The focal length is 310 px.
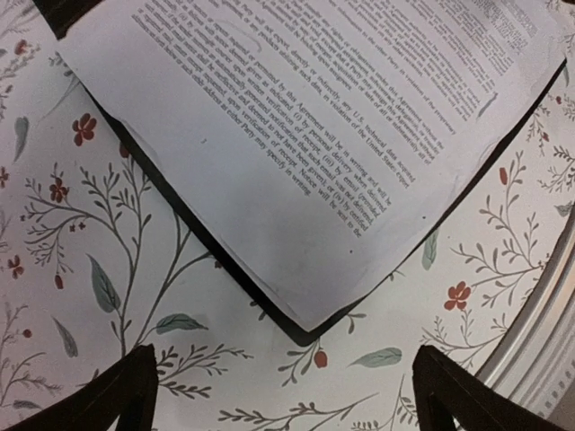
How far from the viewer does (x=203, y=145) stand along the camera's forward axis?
131 millimetres

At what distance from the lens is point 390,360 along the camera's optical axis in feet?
0.492

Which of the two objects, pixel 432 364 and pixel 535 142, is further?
pixel 535 142

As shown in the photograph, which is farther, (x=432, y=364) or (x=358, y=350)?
(x=358, y=350)

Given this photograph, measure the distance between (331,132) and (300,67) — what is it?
1.38 inches

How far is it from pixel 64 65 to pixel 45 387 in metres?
0.200

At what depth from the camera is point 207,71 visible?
13.0cm

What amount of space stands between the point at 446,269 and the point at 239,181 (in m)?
0.121

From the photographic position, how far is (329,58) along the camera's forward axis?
0.137 m

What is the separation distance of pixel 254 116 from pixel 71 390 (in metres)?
0.192

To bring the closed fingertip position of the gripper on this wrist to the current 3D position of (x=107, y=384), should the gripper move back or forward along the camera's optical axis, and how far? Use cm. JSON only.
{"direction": "back", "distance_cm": 2.9}

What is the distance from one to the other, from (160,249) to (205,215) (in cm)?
3.0

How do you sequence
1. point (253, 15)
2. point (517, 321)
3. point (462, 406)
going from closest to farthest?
point (462, 406) → point (253, 15) → point (517, 321)

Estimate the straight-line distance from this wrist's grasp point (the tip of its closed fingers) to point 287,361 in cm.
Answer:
5.7

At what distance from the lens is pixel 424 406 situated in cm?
8.0

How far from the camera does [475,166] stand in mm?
146

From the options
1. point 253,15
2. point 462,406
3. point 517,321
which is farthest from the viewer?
point 517,321

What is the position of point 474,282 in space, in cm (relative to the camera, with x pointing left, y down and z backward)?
(-11.2, 4.2, -15.4)

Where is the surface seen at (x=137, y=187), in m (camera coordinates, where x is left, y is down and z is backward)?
(0.073, -0.012, -0.139)

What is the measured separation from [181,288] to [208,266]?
0.061 feet

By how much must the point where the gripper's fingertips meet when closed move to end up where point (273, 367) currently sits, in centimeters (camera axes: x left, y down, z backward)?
(0.6, 2.9, -5.1)

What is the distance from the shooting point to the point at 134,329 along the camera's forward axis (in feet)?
0.454

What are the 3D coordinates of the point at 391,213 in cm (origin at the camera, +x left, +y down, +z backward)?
(-5.1, 0.1, -14.2)

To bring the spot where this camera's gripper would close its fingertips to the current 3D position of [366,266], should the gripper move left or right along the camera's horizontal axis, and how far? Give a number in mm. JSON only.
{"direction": "right", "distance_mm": 39}

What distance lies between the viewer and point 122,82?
0.125 m

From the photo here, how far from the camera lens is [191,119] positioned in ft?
0.425
